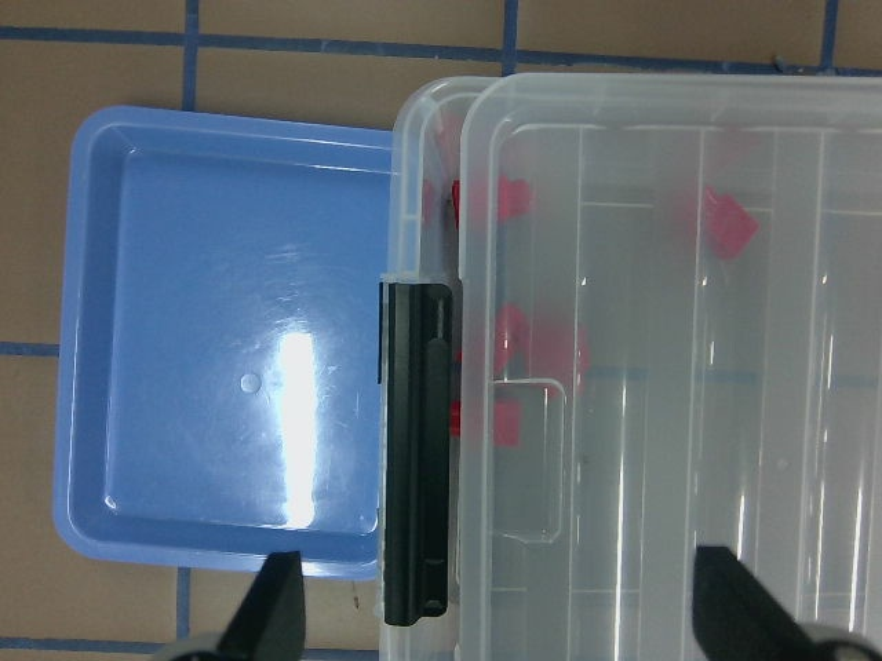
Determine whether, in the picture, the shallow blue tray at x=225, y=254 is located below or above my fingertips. Above
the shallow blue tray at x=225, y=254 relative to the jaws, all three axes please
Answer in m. Left 0.182 meters, up 0.080 meters and forward 0.337 meters
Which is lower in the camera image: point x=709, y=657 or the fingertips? Point x=709, y=657
